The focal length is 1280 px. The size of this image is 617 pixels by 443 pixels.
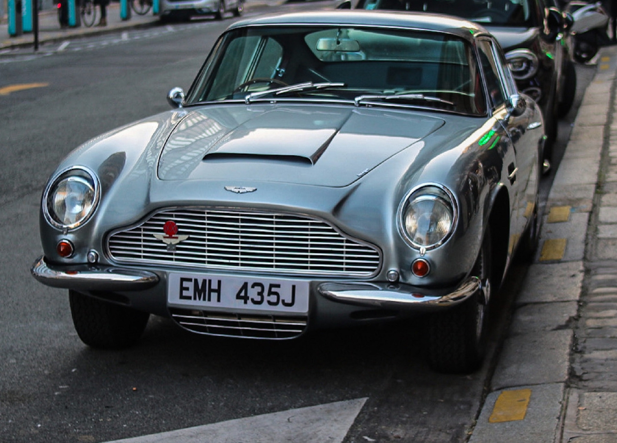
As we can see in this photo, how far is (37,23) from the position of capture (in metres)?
27.0

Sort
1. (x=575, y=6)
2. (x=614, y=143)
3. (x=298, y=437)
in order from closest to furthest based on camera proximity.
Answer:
(x=298, y=437) < (x=614, y=143) < (x=575, y=6)

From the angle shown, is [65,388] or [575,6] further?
[575,6]

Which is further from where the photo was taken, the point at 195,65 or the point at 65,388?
the point at 195,65

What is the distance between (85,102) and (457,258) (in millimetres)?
10991

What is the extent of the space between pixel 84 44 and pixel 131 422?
24098 mm

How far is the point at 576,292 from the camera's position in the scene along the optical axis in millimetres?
6260

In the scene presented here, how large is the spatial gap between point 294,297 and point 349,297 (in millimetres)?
210

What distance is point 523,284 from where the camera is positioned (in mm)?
6606

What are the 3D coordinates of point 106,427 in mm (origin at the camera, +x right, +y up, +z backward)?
(-727, -743, -4580)

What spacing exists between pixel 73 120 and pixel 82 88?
372cm

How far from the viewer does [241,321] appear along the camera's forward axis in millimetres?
4906

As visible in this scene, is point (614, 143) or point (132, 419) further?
point (614, 143)

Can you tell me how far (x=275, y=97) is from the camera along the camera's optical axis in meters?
6.07

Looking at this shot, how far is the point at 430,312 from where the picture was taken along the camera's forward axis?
4823 millimetres

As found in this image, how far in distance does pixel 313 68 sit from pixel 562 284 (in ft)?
5.40

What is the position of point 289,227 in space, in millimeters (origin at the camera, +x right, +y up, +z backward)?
(-72, -22, -4811)

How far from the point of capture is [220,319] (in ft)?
16.2

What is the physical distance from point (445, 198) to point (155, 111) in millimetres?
9497

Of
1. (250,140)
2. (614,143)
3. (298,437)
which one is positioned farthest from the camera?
(614,143)

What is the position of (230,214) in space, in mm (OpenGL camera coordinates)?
(-298, 26, -4862)

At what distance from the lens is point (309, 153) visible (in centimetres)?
511

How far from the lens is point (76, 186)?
5.19 m
